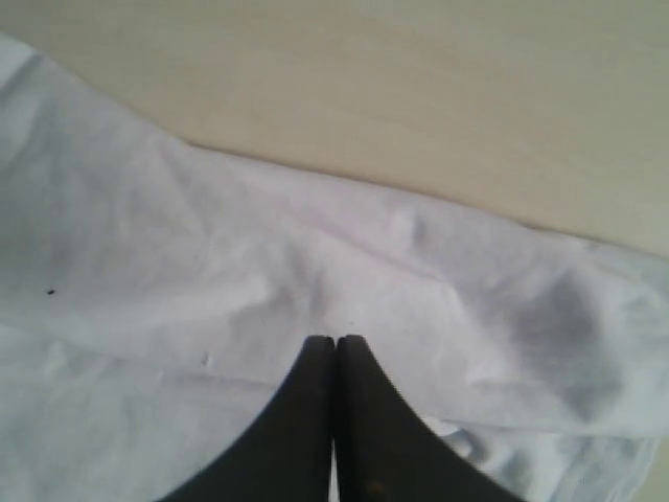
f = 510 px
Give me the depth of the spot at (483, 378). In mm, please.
215 mm
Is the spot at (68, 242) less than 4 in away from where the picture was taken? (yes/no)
no
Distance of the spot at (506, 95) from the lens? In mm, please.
199 mm
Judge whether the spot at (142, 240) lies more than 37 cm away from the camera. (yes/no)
no
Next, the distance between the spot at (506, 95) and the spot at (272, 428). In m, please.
0.165 m
